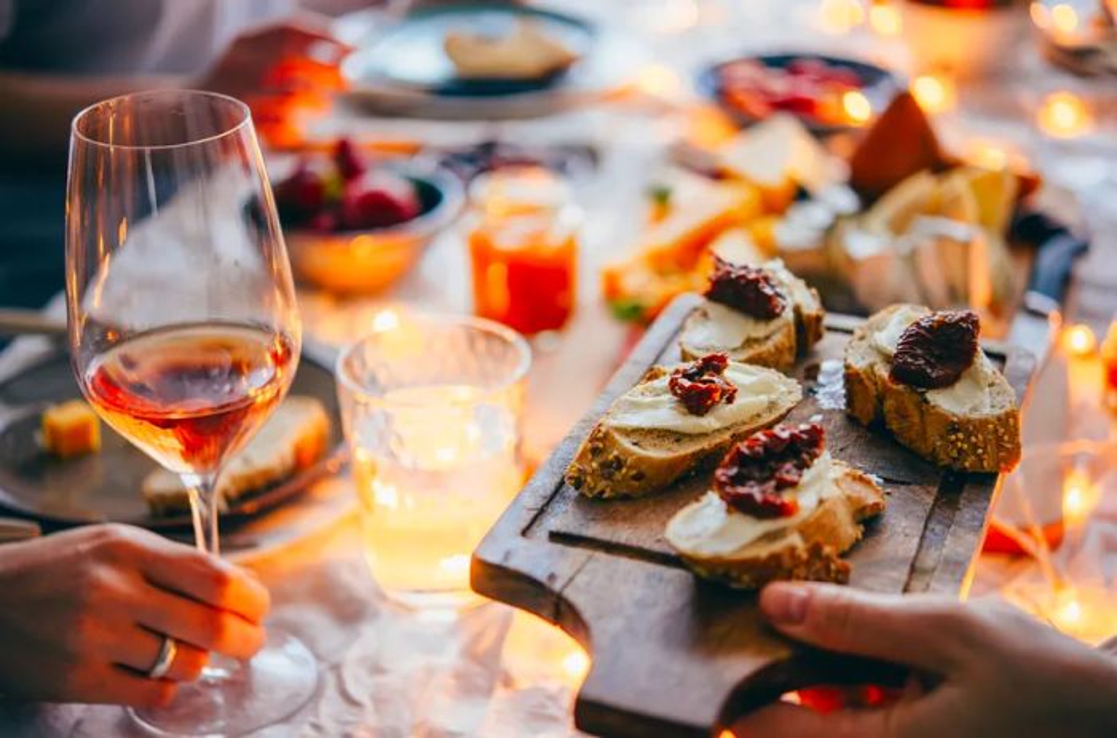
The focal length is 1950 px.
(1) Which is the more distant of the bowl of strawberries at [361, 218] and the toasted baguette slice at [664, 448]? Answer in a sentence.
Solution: The farther one is the bowl of strawberries.
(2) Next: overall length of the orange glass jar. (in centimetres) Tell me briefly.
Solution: Roughly 8.3 cm at its longest.
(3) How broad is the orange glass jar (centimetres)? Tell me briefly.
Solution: The orange glass jar: about 5.3 cm.
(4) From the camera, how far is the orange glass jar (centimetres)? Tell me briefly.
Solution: Somewhere near 95.0 cm.
